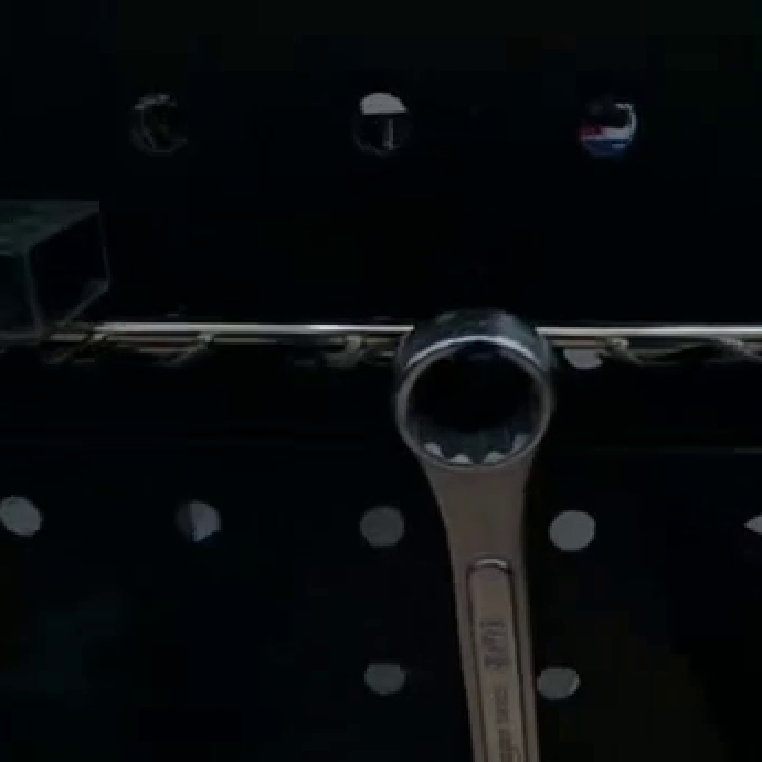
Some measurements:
1. Find the pale hook rail and give the pixel.
<663, 332>
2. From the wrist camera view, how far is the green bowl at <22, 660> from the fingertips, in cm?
no green bowl in view
